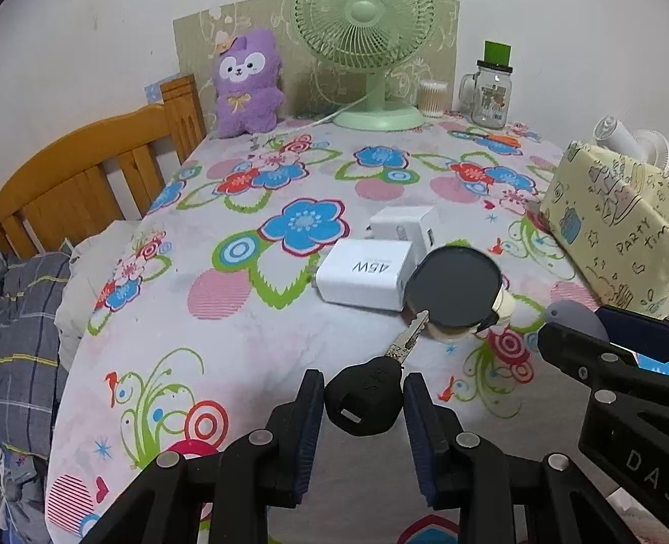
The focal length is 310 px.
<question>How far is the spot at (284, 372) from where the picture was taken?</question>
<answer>18.1 centimeters</answer>
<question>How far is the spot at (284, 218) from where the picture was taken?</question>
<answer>30.3 centimeters</answer>
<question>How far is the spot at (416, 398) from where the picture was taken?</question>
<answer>9.5 centimeters</answer>
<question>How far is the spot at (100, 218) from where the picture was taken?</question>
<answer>67.0 centimeters</answer>
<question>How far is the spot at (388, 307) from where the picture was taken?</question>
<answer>19.5 centimeters</answer>
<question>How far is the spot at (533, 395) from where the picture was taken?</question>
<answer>15.0 centimeters</answer>
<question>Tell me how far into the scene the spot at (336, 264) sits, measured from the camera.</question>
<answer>20.7 centimeters</answer>
